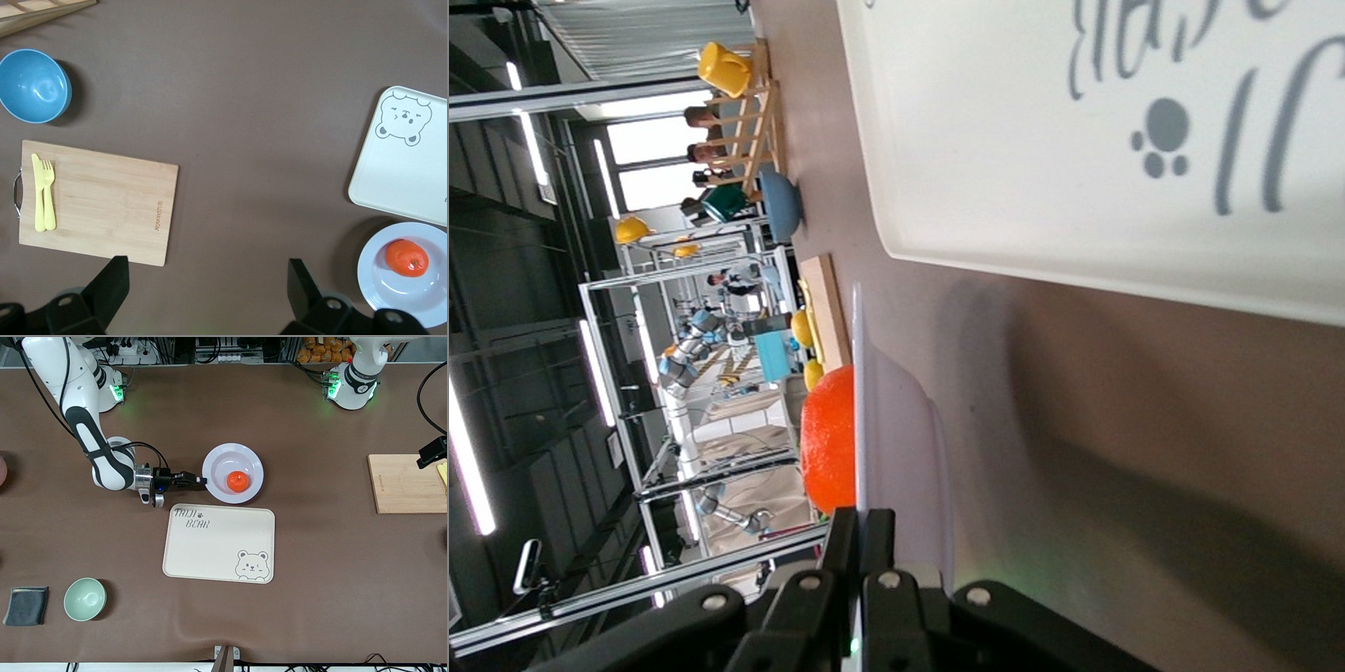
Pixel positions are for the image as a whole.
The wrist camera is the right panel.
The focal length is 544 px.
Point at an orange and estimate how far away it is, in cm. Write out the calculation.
Location: (830, 439)
Edge pixels: (828, 372), (828, 514)
Size in pixels = 514 - 372 = 142 px
True size ≈ 6.3 cm
Depth = focal length * true size / size in pixels = 544 * 6.3 / 142 = 24.1 cm
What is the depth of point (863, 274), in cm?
56.2
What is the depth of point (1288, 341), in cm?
11.5
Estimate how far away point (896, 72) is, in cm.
30.9
